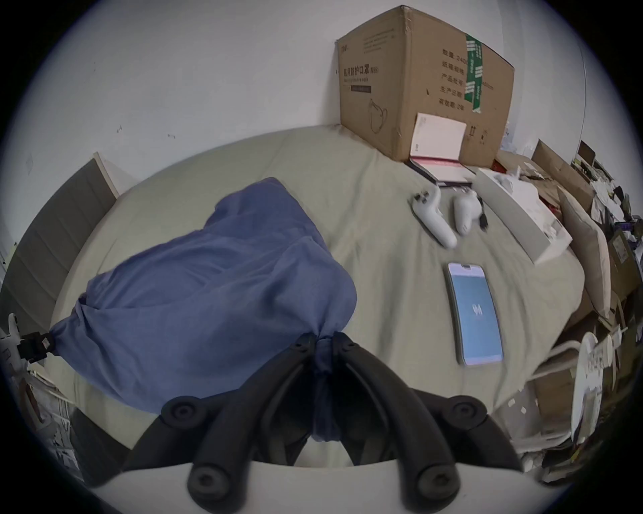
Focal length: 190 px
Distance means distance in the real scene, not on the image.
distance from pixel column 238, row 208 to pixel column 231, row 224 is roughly 0.043 m
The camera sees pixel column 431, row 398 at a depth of 0.048 m.
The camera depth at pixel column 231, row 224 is 0.298 m.
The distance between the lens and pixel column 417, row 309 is 0.208 m.
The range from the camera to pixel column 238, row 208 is 0.325 m.
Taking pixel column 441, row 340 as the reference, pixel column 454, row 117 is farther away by 0.204 m.
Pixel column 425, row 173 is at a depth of 0.429 m.
